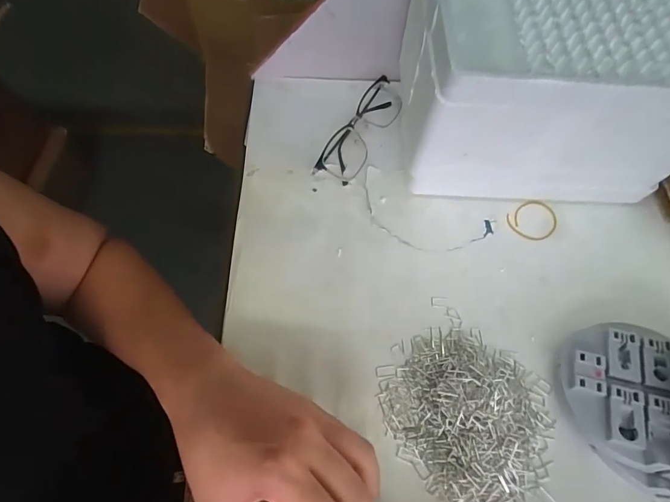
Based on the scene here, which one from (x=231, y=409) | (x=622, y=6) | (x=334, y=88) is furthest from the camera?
(x=334, y=88)

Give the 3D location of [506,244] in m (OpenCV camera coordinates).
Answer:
(0.164, -0.007, 0.377)

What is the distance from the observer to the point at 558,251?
0.376 m

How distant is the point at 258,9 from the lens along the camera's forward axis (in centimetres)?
71.6

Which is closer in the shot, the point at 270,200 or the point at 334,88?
the point at 270,200

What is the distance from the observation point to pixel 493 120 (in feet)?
0.934

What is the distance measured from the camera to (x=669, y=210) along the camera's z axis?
38.9cm

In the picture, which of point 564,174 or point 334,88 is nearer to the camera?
point 564,174

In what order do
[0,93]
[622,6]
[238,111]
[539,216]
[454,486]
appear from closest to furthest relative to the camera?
[454,486] → [622,6] → [539,216] → [238,111] → [0,93]

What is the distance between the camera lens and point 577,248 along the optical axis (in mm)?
377

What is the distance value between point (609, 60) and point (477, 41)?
3.93 inches

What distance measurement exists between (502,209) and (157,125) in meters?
1.446

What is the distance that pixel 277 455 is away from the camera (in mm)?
223

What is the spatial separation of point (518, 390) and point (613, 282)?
14.2 cm

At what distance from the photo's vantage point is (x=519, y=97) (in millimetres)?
264

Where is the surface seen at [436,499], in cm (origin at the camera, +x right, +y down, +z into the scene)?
(7.2, 17.7, 28.2)

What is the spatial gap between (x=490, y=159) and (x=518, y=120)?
49 mm

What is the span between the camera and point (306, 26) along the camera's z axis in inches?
16.06

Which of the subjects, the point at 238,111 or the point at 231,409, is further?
the point at 238,111

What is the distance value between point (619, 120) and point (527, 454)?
25.6 cm

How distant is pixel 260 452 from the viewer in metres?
0.225

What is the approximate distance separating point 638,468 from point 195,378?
1.021 ft

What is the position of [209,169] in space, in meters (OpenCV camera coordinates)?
(-0.462, -0.302, 1.457)
